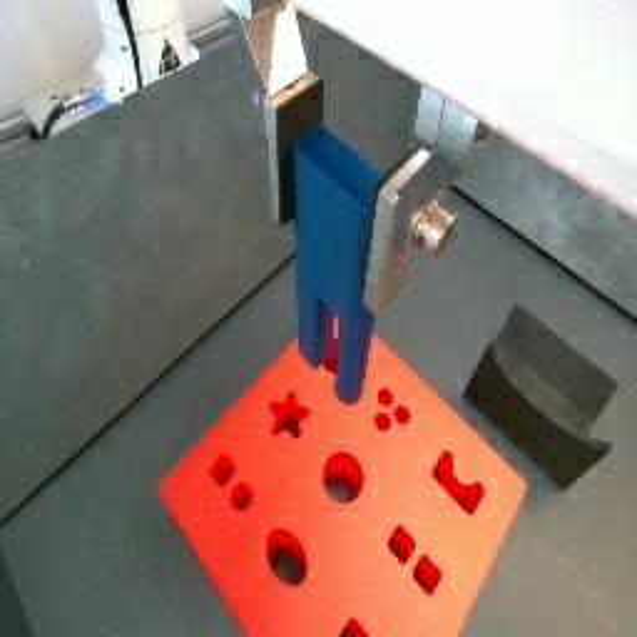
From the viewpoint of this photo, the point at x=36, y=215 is 36 centimeters away.
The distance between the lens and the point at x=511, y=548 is 36 centimeters.
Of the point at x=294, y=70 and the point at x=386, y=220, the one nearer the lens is the point at x=386, y=220.
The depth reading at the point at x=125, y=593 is 34 centimeters.
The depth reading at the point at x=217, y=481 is 35 centimeters.
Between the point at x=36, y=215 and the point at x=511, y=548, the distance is 50 centimeters.
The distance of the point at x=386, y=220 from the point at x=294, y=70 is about 6 centimeters.
